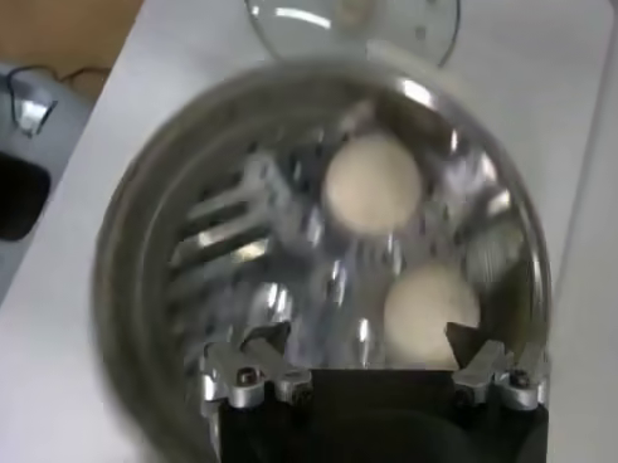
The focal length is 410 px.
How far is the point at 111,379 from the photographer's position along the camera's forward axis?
0.24 meters

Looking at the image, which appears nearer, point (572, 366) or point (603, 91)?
point (572, 366)

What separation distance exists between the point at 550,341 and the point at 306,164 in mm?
382

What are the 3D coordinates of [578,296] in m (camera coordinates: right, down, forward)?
(0.336, 0.081, 0.480)

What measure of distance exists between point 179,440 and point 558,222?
0.50 meters

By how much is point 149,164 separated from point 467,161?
0.22 m

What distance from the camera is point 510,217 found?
0.28 meters

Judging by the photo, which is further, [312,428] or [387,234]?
[387,234]

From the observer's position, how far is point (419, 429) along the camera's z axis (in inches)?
5.03

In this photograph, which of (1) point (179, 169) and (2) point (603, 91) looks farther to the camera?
(2) point (603, 91)

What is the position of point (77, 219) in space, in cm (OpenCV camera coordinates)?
(-24.2, -1.3, 45.7)

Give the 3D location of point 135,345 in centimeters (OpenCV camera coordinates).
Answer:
(-10.9, 7.2, 27.2)

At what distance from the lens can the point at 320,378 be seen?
16.0 cm

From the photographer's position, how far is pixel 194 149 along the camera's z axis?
11.49 inches

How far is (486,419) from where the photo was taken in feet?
0.44

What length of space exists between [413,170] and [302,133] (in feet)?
0.30

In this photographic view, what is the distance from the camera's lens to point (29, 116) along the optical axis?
38.39 inches

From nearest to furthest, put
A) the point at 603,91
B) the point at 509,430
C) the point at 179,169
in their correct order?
1. the point at 509,430
2. the point at 179,169
3. the point at 603,91

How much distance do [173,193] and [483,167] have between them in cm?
22.2

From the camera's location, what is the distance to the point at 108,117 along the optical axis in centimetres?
47.3

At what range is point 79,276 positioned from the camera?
17.73 inches

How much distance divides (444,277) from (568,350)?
11.71 inches

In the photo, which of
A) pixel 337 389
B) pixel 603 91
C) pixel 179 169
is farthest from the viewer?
pixel 603 91
